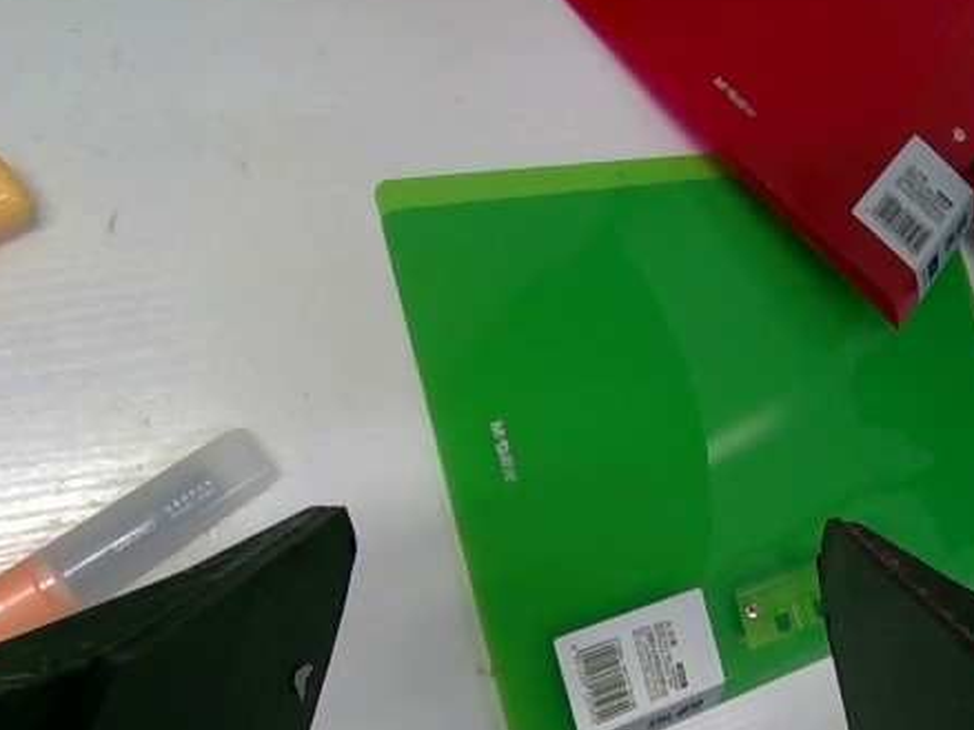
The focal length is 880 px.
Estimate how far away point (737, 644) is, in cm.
38.4
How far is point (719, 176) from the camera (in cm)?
41.8
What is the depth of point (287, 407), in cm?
31.9
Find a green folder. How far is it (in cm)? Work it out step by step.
Location: (682, 407)
Opposite edges: (659, 159), (788, 673)
Apparent size = √((788 - 659)² + (673 - 159)²) = 530 px
Real size ≈ 24.3 cm
Depth = focal length × real size / apparent size = 880 × 24.3 / 530 = 40.3 cm
